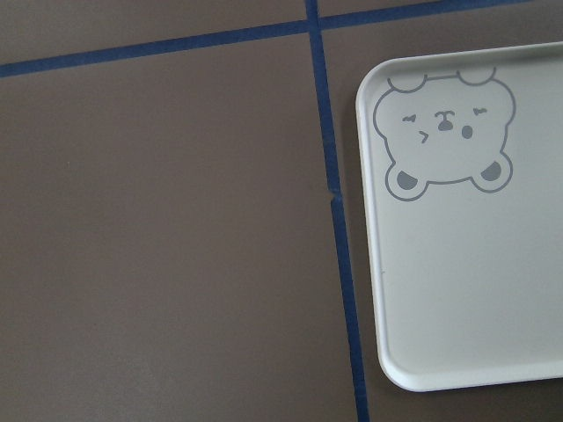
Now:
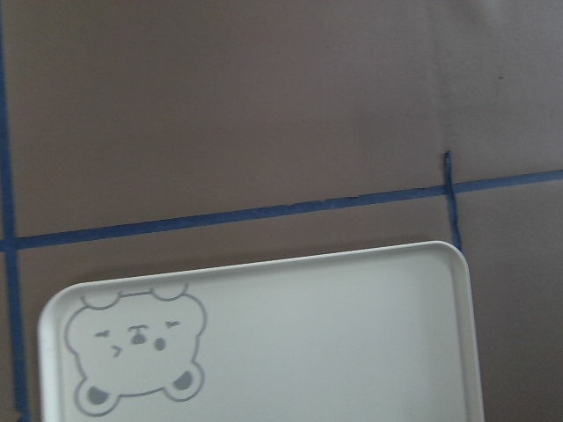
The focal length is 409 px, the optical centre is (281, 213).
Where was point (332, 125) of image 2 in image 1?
out of view
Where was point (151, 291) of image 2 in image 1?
[458, 75]
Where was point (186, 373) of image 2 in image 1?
[495, 163]
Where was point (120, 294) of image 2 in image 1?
[426, 77]
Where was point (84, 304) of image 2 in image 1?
[391, 87]
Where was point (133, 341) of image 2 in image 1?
[440, 127]
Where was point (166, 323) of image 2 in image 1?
[474, 110]
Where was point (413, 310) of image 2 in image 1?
out of view
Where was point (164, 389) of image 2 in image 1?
[471, 178]
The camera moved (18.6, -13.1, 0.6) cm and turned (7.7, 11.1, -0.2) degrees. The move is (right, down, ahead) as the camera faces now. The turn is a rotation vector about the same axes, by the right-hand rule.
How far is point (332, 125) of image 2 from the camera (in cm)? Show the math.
Same point in image 1: out of view, so can't triangulate
Estimated depth ≈ 39.6 cm
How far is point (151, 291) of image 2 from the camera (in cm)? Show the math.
Same point in image 1: (458, 75)
Lens distortion: small
Without the rotation = (458, 75) rotated by (-7.7, -11.1, 0.2) degrees = (366, 141)
Shift in x = 366 − 151 = 215 px
Pixels from centre = 366 − 281 = 85 px
Depth = (focal length × move right − pixels from centre × move ahead) / shift = (409 × 18.6 − 85 × 0.6) / 215 = (7607.4 − 51) / 215 = 7556.4 / 215 = 35.1 cm
